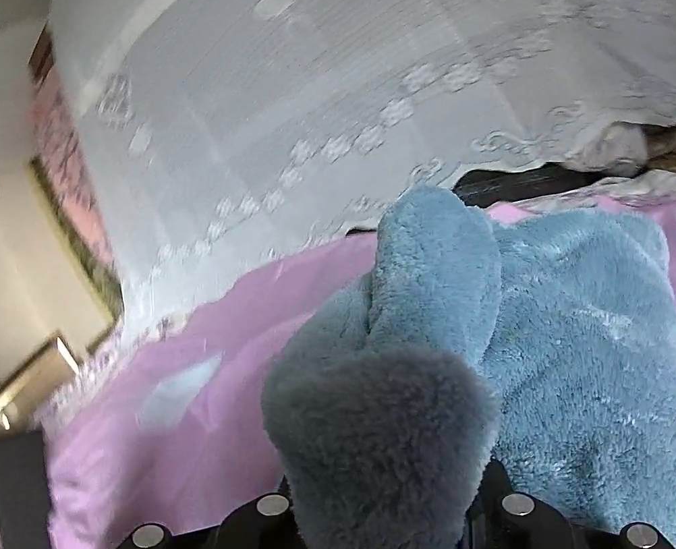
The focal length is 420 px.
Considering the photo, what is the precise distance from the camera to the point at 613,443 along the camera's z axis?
0.278 feet

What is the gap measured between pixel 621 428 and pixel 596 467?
0.01 metres

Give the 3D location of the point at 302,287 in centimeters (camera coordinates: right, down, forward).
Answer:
(-4.6, 1.7, 54.3)

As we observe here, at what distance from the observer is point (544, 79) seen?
1.444 feet

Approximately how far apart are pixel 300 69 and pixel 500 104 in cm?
31.0

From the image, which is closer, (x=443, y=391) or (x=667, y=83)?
(x=443, y=391)

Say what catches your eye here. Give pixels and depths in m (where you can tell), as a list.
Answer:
- fluffy blue-grey fleece garment [582, 349]
- white embroidered cover [393, 32]: 0.516 m

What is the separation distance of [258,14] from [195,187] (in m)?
0.37

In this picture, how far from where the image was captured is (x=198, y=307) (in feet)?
2.58

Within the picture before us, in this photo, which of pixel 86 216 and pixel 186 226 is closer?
pixel 186 226

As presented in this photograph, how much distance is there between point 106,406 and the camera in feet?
1.87

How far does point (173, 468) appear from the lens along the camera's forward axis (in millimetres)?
311

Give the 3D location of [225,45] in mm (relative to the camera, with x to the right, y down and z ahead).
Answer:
(-206, -402, 633)

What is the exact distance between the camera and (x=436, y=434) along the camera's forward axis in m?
0.07

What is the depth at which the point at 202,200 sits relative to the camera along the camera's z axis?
2.682 feet

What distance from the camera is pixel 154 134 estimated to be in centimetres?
79.0

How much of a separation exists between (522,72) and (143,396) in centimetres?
65.1
